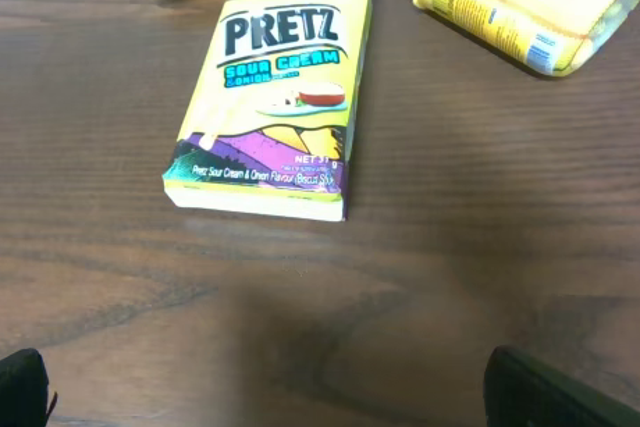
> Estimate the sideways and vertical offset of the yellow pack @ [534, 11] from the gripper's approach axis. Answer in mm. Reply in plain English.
To line the gripper up with the yellow pack @ [534, 11] in its own frame, it should move 120 millimetres to the right and 73 millimetres up.
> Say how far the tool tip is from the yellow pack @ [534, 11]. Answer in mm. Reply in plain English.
Around 202 millimetres, I'd say.
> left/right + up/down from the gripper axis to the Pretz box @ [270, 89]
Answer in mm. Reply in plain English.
About 4 millimetres to the right and 40 millimetres up.
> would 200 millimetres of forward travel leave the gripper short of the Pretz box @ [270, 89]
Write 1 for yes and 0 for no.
0
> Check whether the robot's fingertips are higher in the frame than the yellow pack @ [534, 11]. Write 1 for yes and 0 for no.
0.
